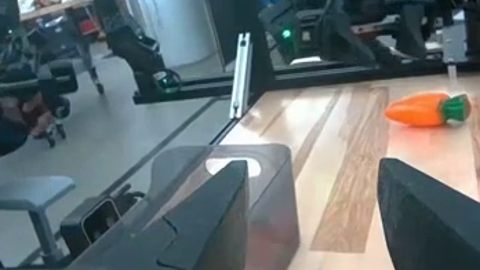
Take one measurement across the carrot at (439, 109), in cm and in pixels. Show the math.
True size: about 9.1 cm
Edges: (386, 109), (469, 109)
Size in the image = 469 - 386 = 83 px
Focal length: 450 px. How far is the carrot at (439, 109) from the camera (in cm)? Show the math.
Depth = focal length * true size / size in the image = 450 * 9.1 / 83 = 49.3 cm
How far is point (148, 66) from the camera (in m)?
0.853
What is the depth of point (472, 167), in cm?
42.6
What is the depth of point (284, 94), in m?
0.751
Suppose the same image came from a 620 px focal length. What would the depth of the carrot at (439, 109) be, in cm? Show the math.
Depth = focal length * true size / size in the image = 620 * 9.1 / 83 = 68.0 cm
